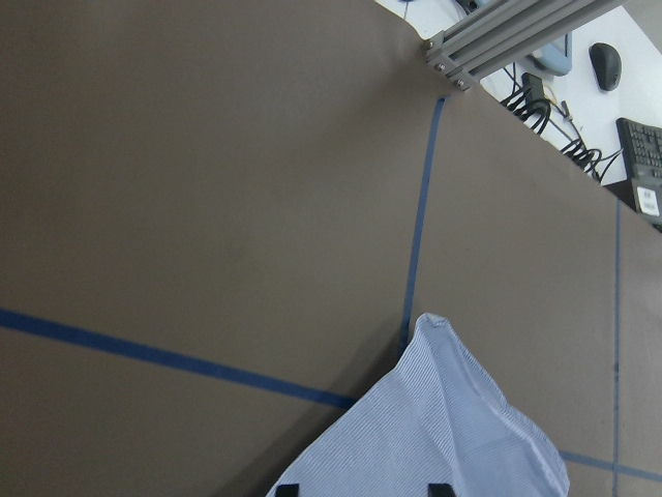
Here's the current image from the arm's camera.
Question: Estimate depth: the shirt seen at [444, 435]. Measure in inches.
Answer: about 14.4 in

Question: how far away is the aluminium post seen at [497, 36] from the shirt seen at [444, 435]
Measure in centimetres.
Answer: about 31.9 cm

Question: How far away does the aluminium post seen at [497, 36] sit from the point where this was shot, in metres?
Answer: about 0.391 m

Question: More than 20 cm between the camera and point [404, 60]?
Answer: yes

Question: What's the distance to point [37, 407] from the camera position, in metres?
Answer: about 0.238 m

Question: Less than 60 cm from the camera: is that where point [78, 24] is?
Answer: yes

